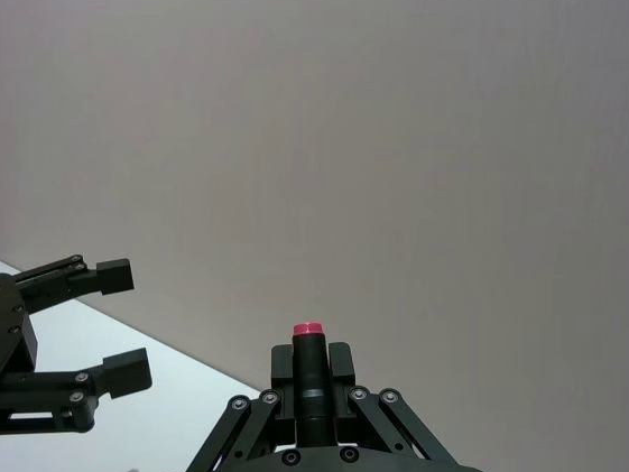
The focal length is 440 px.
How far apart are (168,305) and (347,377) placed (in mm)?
399

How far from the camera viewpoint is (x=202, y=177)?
424mm

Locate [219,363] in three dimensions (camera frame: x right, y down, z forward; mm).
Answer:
(-103, 138, 475)

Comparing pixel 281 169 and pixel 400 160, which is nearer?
pixel 400 160

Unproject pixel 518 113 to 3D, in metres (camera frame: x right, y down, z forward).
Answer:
(0.122, -0.073, 0.266)

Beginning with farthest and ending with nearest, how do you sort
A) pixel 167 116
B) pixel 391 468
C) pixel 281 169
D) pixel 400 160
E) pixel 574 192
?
pixel 167 116, pixel 281 169, pixel 400 160, pixel 574 192, pixel 391 468

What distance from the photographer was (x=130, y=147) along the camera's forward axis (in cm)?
47.4

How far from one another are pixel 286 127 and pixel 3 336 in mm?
242

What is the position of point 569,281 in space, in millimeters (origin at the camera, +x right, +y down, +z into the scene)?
(156, 28, 274)

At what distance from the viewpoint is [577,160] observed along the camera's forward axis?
10.05 inches

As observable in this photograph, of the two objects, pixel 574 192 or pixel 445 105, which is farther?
pixel 445 105

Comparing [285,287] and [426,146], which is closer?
[426,146]

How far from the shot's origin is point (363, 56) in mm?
308

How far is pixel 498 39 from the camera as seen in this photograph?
10.27 inches

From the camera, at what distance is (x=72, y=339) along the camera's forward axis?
52.1cm

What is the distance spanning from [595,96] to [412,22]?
0.386ft

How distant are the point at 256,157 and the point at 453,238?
0.585 ft

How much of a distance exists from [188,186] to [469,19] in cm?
29.0

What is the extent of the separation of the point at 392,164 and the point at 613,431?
219 mm

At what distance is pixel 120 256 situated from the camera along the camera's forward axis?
1.748 ft

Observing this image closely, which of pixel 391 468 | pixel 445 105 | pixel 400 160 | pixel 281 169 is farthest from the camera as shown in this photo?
pixel 281 169

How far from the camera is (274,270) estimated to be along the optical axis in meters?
0.40

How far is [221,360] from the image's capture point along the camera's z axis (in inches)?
18.55
